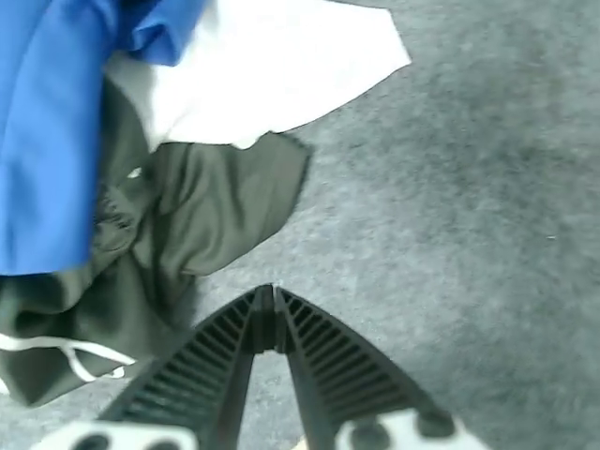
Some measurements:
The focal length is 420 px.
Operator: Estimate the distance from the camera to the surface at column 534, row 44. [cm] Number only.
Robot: 22.0
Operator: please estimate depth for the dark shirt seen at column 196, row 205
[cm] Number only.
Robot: 23.1
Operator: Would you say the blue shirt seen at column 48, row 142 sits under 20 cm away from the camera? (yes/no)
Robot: yes
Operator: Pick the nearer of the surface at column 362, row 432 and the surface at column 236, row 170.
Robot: surface at column 362, row 432
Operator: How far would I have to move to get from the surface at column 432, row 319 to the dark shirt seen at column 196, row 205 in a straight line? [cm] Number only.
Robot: 14.7
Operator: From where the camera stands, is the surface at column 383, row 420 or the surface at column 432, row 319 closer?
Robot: surface at column 383, row 420
